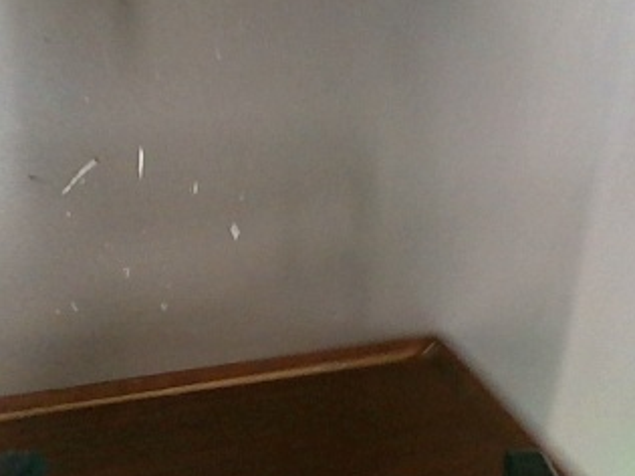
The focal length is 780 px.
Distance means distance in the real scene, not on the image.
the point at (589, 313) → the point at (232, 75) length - 233 mm
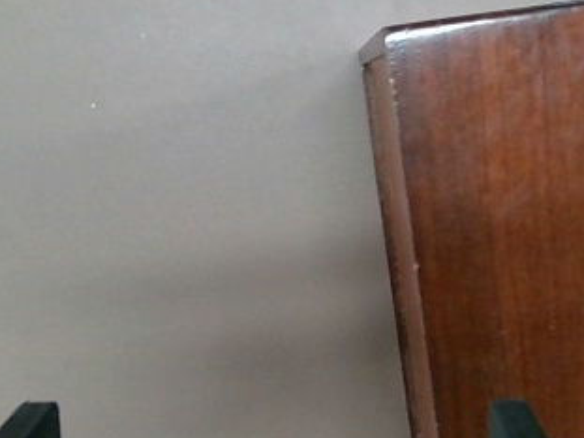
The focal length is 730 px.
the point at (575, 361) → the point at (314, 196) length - 249 mm
